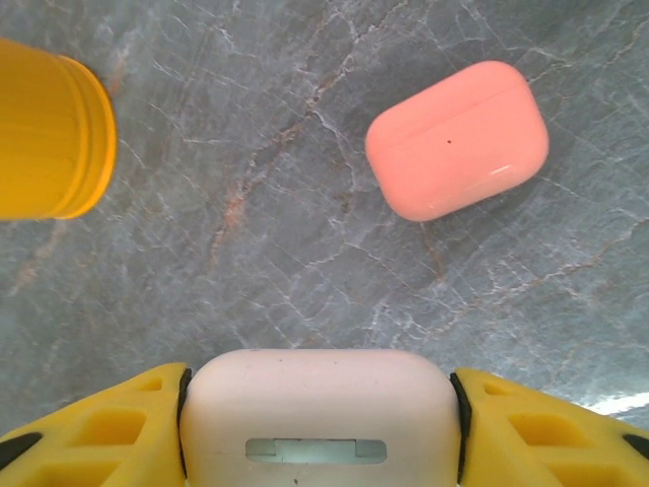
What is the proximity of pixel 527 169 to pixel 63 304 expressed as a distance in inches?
10.44

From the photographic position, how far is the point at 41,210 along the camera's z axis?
0.20 metres

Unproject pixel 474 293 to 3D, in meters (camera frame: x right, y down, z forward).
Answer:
(0.058, 0.021, 0.158)

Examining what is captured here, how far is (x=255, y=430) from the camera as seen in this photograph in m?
0.07

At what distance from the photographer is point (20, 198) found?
0.610 feet

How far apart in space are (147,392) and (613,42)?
0.17m

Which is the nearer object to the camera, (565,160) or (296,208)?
(565,160)

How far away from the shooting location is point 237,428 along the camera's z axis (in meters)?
0.07

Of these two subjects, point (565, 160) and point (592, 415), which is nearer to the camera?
point (592, 415)

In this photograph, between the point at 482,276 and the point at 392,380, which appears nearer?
the point at 392,380

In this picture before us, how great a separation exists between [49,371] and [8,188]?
14.0cm

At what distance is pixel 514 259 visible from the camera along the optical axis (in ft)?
0.50

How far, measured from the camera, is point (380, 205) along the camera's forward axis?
0.17 m

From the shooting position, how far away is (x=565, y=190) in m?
0.14

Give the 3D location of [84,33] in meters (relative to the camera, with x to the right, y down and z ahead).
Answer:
(-0.134, -0.113, 0.216)

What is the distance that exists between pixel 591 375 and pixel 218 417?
0.458 ft

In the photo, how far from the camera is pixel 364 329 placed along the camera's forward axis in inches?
6.92

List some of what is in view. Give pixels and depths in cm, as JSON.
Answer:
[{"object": "pink case", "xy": [455, 140], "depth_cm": 13.5}]
